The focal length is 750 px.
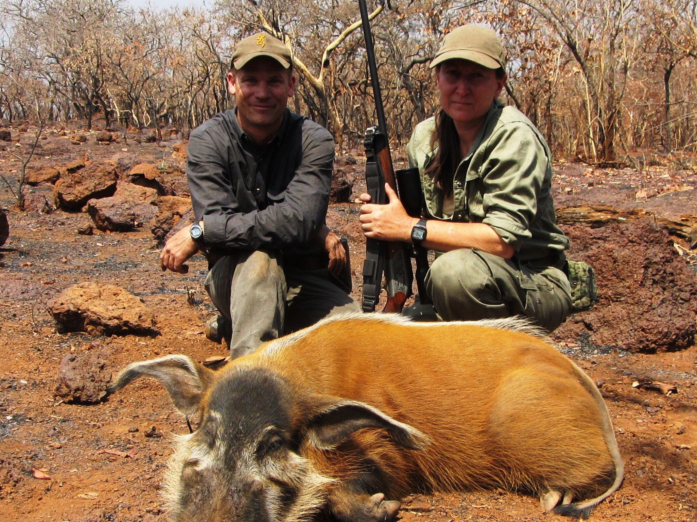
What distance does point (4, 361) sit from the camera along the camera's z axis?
15.1ft

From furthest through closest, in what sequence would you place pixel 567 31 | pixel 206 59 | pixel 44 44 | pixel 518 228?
pixel 44 44 > pixel 206 59 > pixel 567 31 > pixel 518 228

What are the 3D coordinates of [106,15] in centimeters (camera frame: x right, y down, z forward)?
(-1217, -1236, 3808)

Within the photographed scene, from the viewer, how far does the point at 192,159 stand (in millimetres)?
4165

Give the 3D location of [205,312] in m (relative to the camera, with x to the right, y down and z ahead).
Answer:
(-1.12, 0.41, 5.89)

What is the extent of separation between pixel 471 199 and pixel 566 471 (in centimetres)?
145

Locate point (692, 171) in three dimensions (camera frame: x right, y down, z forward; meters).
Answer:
(6.59, -1.72, 14.37)

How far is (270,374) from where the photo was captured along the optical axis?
110 inches

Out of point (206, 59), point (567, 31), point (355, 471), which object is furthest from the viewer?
point (206, 59)

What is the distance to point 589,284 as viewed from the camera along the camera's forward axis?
417 centimetres

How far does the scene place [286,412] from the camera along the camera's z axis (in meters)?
2.70

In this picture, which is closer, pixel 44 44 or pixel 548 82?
pixel 548 82

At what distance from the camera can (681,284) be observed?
5441 millimetres

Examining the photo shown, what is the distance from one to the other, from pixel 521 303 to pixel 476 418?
91cm

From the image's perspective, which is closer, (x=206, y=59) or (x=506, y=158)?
(x=506, y=158)

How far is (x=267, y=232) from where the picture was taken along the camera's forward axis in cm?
390

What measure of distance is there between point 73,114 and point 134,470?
41266mm

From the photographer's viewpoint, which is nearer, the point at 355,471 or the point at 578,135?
the point at 355,471

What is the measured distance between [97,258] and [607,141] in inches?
451

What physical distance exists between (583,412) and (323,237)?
1.82 meters

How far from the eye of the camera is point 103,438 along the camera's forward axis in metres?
3.61

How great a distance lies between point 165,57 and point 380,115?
33506mm

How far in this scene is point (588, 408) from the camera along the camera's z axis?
319cm
